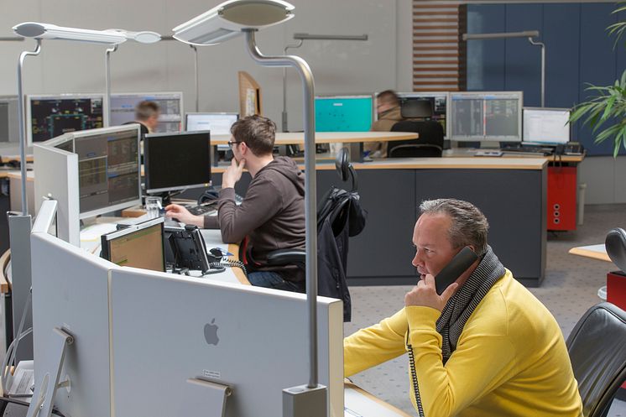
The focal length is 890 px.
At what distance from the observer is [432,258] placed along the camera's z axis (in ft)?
6.93

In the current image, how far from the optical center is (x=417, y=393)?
205cm

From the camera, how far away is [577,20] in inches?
345

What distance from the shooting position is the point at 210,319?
1387mm

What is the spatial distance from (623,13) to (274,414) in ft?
26.8

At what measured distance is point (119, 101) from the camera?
309 inches

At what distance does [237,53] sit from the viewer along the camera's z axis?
876cm

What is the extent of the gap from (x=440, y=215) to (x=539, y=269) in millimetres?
3798

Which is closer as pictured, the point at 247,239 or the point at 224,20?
the point at 224,20

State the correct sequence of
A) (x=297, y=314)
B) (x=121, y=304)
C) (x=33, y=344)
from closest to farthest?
1. (x=297, y=314)
2. (x=121, y=304)
3. (x=33, y=344)

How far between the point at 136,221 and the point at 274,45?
16.4ft

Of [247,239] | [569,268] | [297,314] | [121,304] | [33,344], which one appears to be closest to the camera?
[297,314]

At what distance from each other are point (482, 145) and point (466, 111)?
78cm

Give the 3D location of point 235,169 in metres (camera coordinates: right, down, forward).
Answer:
(-0.38, -0.19, 4.38)

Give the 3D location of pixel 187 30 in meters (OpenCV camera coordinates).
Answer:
(-0.24, -0.34, 1.69)

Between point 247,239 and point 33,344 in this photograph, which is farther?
point 247,239

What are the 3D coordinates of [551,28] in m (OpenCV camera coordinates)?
(2.36, -1.78, 8.77)

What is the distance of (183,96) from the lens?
868 centimetres

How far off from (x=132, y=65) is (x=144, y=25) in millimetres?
409

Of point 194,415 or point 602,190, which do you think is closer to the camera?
point 194,415

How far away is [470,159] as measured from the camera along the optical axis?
600 cm

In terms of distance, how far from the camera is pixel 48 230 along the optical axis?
2.02 m

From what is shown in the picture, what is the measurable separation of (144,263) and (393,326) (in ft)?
3.04
